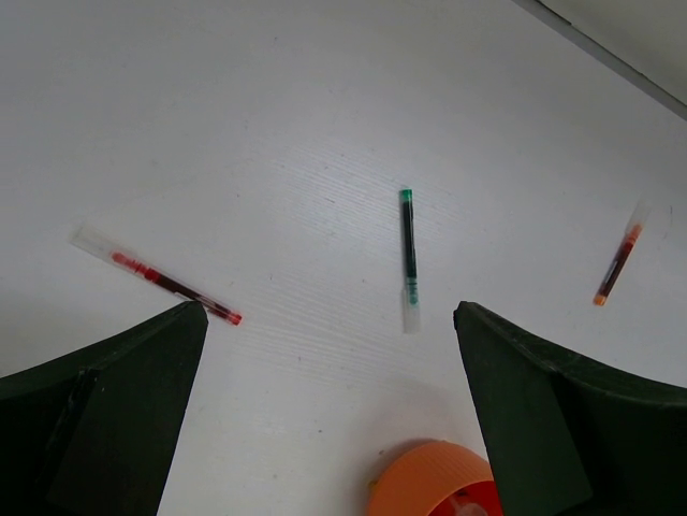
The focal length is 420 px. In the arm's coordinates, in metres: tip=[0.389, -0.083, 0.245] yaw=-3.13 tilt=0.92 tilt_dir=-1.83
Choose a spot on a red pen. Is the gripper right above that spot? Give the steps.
Red pen: pixel (91, 241)
Spot straight below the gripper: (250, 279)
Gap right in the image ≈ -0.123 m
Gap up in the image ≈ 0.032 m
Image right, in the arm's axes = (cos(yaw), sin(yaw)) = (cos(-3.13), sin(-3.13)) = (-1.000, -0.012)
Image up, in the arm's axes = (-sin(yaw), cos(yaw)) = (0.012, -1.000)
Move = gap right × image right + gap up × image up = -0.123 × (-1.000, -0.012) + 0.032 × (0.012, -1.000) = (0.123, -0.031) m
Target = tip + move = (0.389, -0.083) + (0.123, -0.031) = (0.512, -0.114) m
Length of the move = √(0.123² + (-0.031)²) = 0.127 m
Lined up (within 0.02 m)? 0.127 ≥ 0.02, so no
